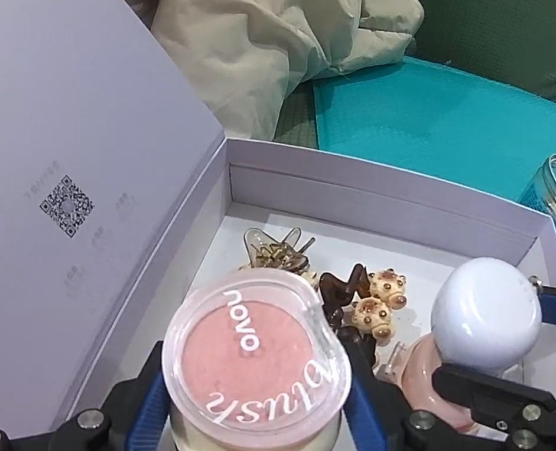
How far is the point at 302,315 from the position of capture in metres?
0.100

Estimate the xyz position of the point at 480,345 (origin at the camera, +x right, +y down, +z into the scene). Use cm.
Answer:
(7.6, 4.3, 11.5)

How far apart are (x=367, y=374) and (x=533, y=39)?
0.670 meters

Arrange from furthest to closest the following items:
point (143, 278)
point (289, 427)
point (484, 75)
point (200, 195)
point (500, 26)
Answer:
point (484, 75) > point (500, 26) > point (200, 195) > point (143, 278) > point (289, 427)

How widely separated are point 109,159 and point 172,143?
41 millimetres

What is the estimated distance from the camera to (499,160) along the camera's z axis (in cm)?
33.0

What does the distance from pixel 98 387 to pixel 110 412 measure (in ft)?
0.226

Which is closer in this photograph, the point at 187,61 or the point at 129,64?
the point at 129,64

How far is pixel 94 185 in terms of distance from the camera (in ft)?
0.445

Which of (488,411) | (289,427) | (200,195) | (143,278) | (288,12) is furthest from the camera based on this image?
(288,12)

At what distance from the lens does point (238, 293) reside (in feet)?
0.336

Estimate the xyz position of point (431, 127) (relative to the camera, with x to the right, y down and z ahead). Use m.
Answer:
(0.162, -0.105, 0.351)

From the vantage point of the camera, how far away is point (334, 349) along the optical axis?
9.5 cm

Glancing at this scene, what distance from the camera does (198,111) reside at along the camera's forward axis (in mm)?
198

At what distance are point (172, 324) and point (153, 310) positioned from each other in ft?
0.254

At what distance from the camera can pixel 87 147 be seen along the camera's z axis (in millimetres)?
135

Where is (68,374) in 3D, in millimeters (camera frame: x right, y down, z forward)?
(-77, 54, 110)

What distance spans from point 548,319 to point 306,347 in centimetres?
13.4

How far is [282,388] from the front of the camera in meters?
0.086

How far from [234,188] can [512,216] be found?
0.184 meters

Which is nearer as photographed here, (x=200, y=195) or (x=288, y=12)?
(x=200, y=195)

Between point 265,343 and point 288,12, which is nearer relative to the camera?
point 265,343

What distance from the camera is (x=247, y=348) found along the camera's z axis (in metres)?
0.093
